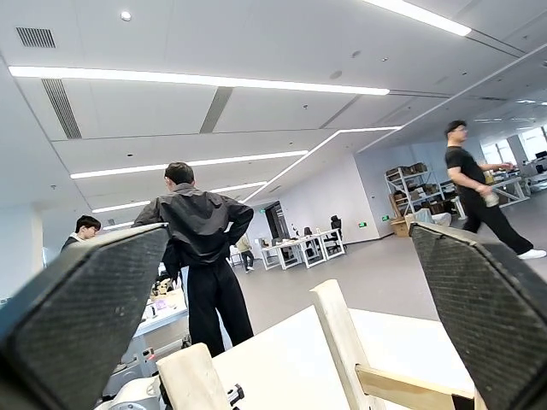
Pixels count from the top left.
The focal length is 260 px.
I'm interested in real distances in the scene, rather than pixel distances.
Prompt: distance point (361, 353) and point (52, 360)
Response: 30.4 centimetres

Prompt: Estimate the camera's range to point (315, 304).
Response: 30.1 centimetres

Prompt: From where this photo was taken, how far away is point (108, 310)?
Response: 6.6 centimetres

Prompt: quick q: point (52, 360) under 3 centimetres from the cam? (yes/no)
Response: no

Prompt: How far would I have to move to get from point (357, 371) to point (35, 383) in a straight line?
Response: 29.2 centimetres

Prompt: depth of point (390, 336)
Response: 58.9 centimetres

